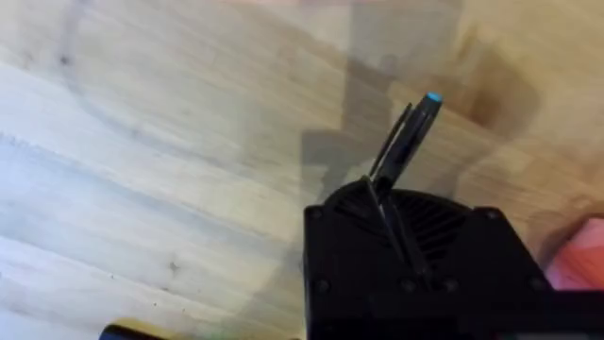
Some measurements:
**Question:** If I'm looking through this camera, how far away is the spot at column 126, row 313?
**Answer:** 29.9 cm

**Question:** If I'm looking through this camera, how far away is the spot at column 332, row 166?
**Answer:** 23.3 cm

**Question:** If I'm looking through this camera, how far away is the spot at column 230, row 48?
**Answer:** 19.9 cm

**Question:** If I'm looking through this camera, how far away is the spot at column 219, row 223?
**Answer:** 25.6 cm

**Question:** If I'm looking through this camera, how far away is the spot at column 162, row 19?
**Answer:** 19.3 cm

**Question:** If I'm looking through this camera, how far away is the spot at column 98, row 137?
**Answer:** 22.6 cm

